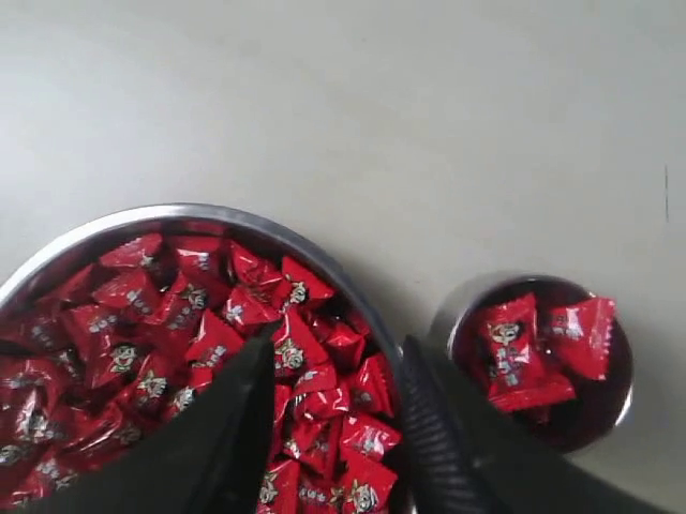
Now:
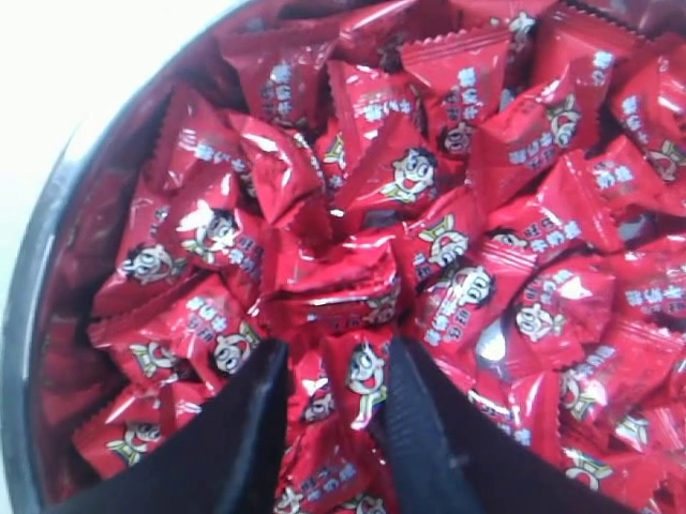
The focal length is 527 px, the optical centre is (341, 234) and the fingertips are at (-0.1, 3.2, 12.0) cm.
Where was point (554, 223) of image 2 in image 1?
[211, 350]
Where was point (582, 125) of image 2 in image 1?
[209, 292]
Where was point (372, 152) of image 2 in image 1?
[98, 351]
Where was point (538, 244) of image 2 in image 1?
[209, 363]
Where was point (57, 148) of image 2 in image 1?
out of view
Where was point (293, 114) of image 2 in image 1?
[54, 345]
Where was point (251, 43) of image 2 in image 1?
[12, 327]
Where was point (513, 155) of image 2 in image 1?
[170, 326]
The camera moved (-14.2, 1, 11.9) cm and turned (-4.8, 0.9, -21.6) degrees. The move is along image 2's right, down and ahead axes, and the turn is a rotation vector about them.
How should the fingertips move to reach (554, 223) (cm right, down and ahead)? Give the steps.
In image 1: (211, 350)
Lens distortion: small
With the camera's turn undone = (211, 350) rotated by (4.8, -0.9, 21.6) degrees = (179, 249)
Shift in x = 179 − 554 = -375 px
Pixels from centre = 179 − 341 = -162 px
Depth = (focal length × move right − pixels from centre × move ahead) / shift = (527 × (-14.2) − (-162) × 11.9) / (-375) = (-7483.4 − (-1927.8)) / (-375) = -5555.6 / (-375) = 14.8 cm
Right of the camera = (x − centre x) × depth / focal length = (554 − 341) × 14.8 / 527 = 6.0 cm
Down from the camera = (y − centre y) × depth / focal length = (223 − 234) × 14.8 / 527 = -0.3 cm
From the fingertips = (right, down, depth) − fingertips = (6.0, -0.3, 14.8) − (-0.1, 3.2, 12.0) = (6.1, -3.5, 2.8) cm
If I closed now, would that point be between the fingertips? no
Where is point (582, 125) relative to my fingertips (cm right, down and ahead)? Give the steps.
In image 1: (209, 292)
Lens distortion: small
With the camera's turn undone = (209, 292) rotated by (4.8, -0.9, 21.6) degrees = (197, 195)
Shift in x = 197 − 582 = -385 px
Pixels from centre = 197 − 341 = -144 px
Depth = (focal length × move right − pixels from centre × move ahead) / shift = (527 × (-14.2) − (-144) × 11.9) / (-385) = (-7483.4 − (-1713.6)) / (-385) = -5769.8 / (-385) = 15.0 cm
Right of the camera = (x − centre x) × depth / focal length = (582 − 341) × 15.0 / 527 = 6.9 cm
Down from the camera = (y − centre y) × depth / focal length = (125 − 234) × 15.0 / 527 = -3.1 cm
From the fingertips = (right, down, depth) − fingertips = (6.9, -3.1, 15.0) − (-0.1, 3.2, 12.0) = (7.0, -6.3, 3.0) cm
If I closed now, would that point be between the fingertips? no
